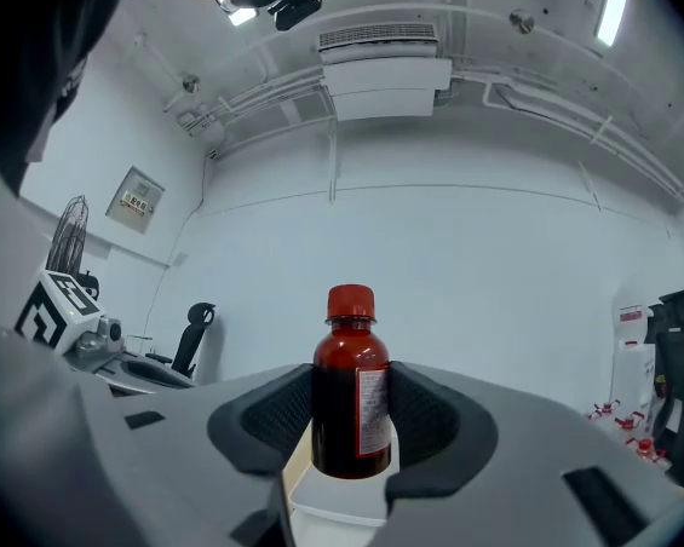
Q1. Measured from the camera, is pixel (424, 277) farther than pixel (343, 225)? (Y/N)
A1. N

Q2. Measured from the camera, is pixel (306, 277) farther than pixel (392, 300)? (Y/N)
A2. Y

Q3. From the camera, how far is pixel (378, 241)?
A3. 1.140 meters

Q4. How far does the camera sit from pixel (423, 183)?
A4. 1.178 meters

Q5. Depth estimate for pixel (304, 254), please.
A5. 1.255 meters

